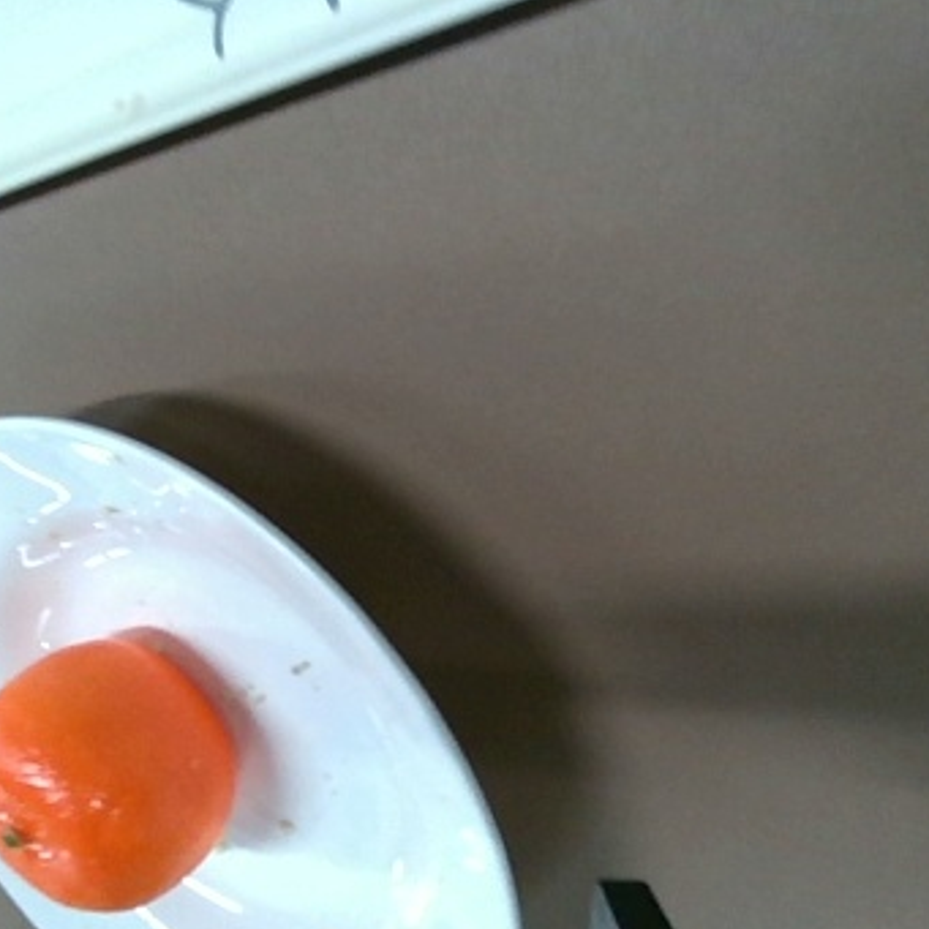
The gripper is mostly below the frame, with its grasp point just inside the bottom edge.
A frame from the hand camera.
Q: How far off is the orange located at (102,753) from whoever took this picture?
A: roughly 25.0 cm
Q: If you want to line up with the orange located at (102,753), is it a left or a right move?
A: left
